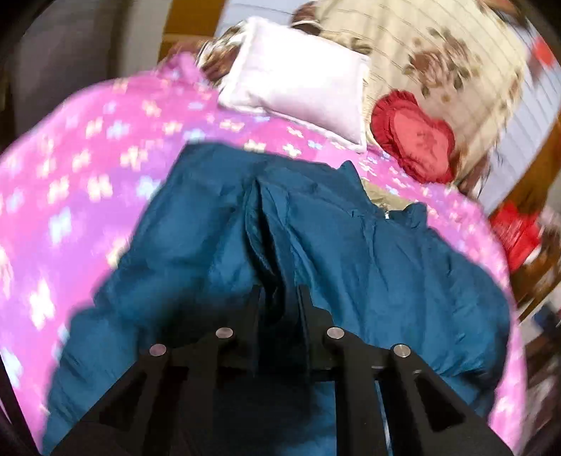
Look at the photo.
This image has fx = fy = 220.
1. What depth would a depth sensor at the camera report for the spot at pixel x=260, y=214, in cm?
17.4 cm
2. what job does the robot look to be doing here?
It looks like it's handling a dark blue piece of cloth or clothing, maybe to fold or pick it up.
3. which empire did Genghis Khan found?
the Mongol Empire
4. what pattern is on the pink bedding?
It has small light-colored dots or flecks scattered over the pink.
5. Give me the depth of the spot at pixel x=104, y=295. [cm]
11.0 cm
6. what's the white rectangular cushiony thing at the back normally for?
It's normally used to rest your head on when lying down.
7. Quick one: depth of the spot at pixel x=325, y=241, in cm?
16.5 cm
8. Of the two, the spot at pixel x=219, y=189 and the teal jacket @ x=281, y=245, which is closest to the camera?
The teal jacket @ x=281, y=245
